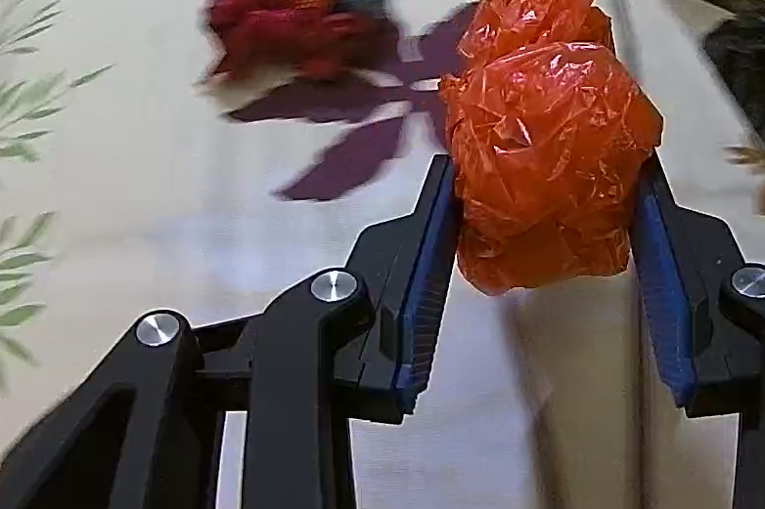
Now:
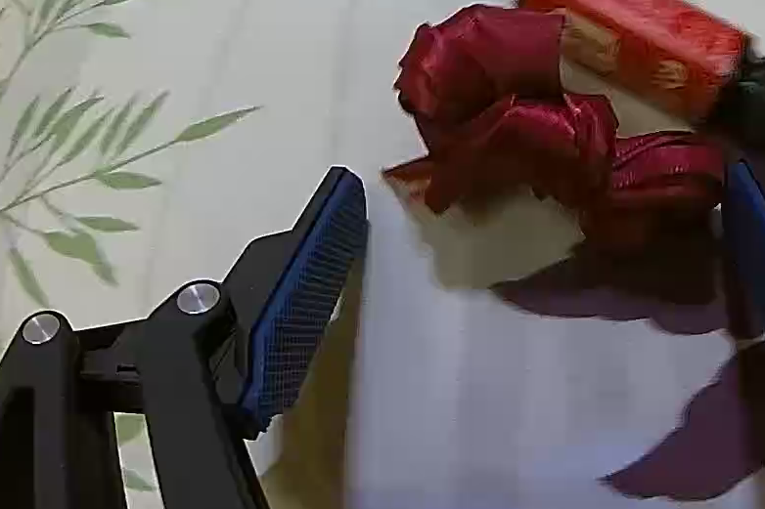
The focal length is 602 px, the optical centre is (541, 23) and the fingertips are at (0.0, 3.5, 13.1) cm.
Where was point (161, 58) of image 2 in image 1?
[60, 56]
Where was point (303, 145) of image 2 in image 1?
[139, 80]
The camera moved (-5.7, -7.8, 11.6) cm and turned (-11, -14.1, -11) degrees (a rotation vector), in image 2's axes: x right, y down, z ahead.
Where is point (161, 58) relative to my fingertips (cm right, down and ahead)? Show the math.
In image 1: (60, 56)
Lens distortion: too large to triangulate
Depth: about 14.1 cm
Right of the camera: about -10.4 cm
Down from the camera: about 0.9 cm
Offset = (right, down, depth) - fingertips = (-10.4, 0.9, 14.1) - (0.0, 3.5, 13.1) = (-10.4, -2.6, 1.0) cm
Would the fingertips close on that exact spot? no
